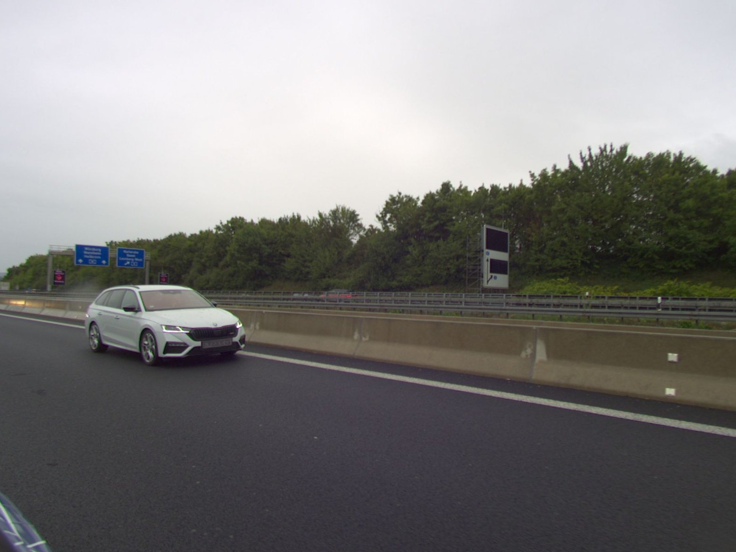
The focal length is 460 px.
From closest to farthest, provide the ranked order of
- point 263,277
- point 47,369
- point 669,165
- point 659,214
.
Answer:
point 47,369 → point 659,214 → point 669,165 → point 263,277

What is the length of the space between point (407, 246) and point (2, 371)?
50.8 metres

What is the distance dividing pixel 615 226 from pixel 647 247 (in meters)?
4.92

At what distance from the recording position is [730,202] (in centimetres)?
3799

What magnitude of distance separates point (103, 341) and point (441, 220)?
47424 millimetres

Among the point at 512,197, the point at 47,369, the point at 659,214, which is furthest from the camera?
the point at 512,197

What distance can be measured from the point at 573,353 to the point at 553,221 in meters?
43.4

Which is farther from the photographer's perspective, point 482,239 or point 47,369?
point 482,239

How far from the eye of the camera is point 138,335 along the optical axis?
9029 mm

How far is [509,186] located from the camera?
51415 mm

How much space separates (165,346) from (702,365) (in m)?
8.90

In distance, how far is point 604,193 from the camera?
43.1 m

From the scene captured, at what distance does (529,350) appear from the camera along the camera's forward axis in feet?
22.7

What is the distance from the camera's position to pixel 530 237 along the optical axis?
153ft

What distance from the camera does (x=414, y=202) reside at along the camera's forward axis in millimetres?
62152

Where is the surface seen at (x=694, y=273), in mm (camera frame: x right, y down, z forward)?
(26898, -152, 38315)

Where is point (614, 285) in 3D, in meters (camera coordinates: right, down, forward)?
(21.76, 0.83, 40.99)

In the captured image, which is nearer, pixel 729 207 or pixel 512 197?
pixel 729 207

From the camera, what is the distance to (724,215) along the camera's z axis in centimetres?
3721

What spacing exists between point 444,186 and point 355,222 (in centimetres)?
1682

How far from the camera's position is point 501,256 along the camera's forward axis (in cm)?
4491

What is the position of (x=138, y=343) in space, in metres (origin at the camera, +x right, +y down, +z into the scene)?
(-4.49, 1.28, 9.04)

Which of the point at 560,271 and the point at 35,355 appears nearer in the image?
the point at 35,355
